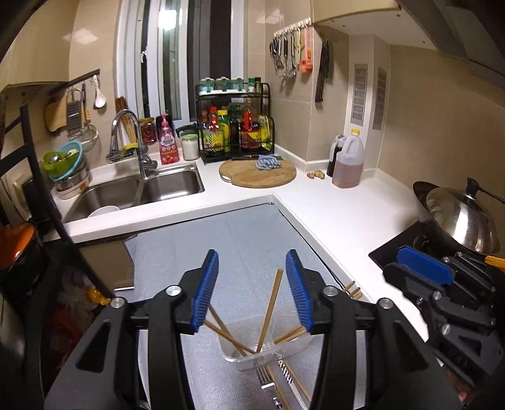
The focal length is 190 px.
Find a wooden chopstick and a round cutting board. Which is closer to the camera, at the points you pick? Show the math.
Wooden chopstick: at (216, 329), depth ≈ 19.7 cm
Round cutting board: at (244, 174), depth ≈ 81.4 cm
Depths: 19.7 < 81.4
Answer: wooden chopstick
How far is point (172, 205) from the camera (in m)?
0.64
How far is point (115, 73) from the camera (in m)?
0.69
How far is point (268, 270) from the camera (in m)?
0.48
